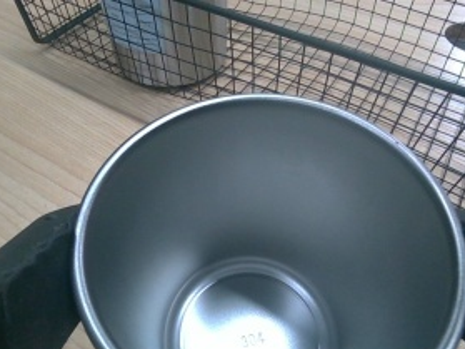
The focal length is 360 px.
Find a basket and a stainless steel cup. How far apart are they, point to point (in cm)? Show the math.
Basket: at (455, 70), depth ≈ 27.6 cm
Stainless steel cup: at (272, 273), depth ≈ 12.3 cm
Difference in the image plane ≈ 20.3 cm
Depth difference = 27.6 - 12.3 = 15.3 cm
Total distance = √(difference in the image plane² + depth difference²) = √(20.3² + 15.3²) = 25.4 cm
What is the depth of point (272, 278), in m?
0.122
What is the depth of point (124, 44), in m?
0.247
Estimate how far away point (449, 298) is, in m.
0.074
